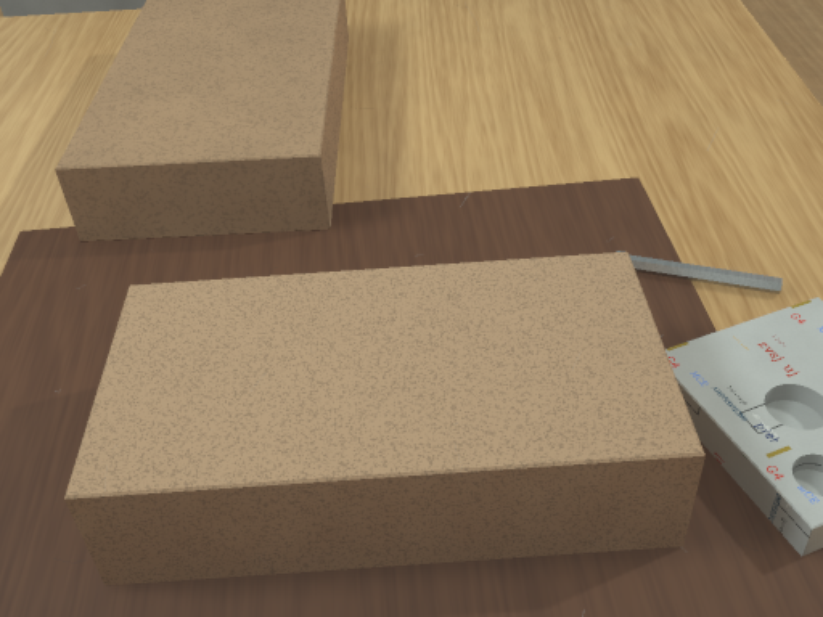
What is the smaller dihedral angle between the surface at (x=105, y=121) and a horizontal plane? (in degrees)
0°.
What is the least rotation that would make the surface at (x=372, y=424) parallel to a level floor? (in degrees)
0°.
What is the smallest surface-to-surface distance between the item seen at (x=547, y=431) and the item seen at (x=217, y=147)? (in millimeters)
92 mm.
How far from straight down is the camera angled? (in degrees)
50°.
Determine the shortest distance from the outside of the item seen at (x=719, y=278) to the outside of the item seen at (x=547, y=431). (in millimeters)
26 mm.
